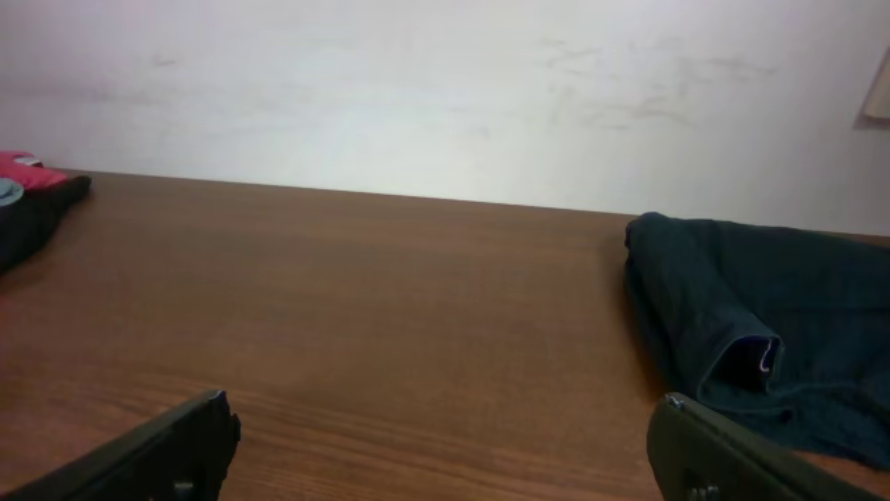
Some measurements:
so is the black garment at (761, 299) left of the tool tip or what No
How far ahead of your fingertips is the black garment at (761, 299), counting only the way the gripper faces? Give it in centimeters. 23.8 centimeters
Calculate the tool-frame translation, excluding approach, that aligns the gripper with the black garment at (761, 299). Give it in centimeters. Right 25.4 centimeters / down 11.3 centimeters
